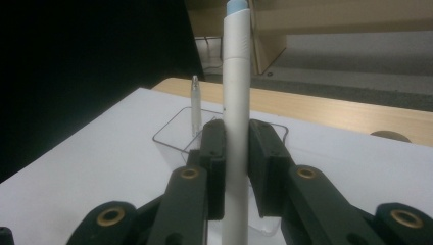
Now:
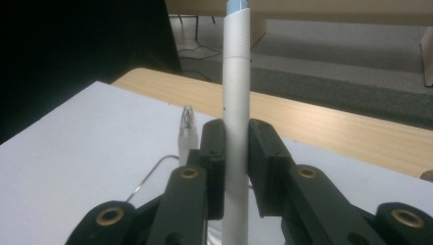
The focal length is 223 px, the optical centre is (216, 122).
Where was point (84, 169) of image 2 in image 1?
[135, 140]
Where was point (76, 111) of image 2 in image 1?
[127, 107]
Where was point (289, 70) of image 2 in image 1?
[308, 81]
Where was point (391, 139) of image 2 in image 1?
[355, 114]
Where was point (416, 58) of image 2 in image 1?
out of view
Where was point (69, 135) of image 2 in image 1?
[124, 122]
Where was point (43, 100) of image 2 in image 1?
[94, 111]
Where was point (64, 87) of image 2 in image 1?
[110, 100]
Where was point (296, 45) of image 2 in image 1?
[316, 57]
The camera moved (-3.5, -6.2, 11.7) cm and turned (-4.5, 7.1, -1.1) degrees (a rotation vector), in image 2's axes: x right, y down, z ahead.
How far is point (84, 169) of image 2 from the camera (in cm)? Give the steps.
In image 1: (135, 140)
Lens distortion: small
With the camera's turn undone = (135, 140) rotated by (4.5, -7.1, 1.1) degrees = (102, 121)
Parallax in y = 121 - 169 = -48 px
Pixels from centre = 121 - 122 = -1 px
Depth = (focal length × move down - pixels from centre × move ahead) / parallax = (223 × (-6.2) - (-1) × 11.7) / (-48) = (-1382.6 - (-11.7)) / (-48) = -1370.9 / (-48) = 28.6 cm
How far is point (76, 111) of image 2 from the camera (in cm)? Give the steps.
In image 1: (127, 107)
Lens distortion: small
With the camera's turn undone = (127, 107) rotated by (4.5, -7.1, 1.1) degrees = (93, 86)
Parallax in y = 86 - 111 = -25 px
Pixels from centre = 86 - 122 = -36 px
Depth = (focal length × move down - pixels from centre × move ahead) / parallax = (223 × (-6.2) - (-36) × 11.7) / (-25) = (-1382.6 - (-421.2)) / (-25) = -961.4 / (-25) = 38.5 cm
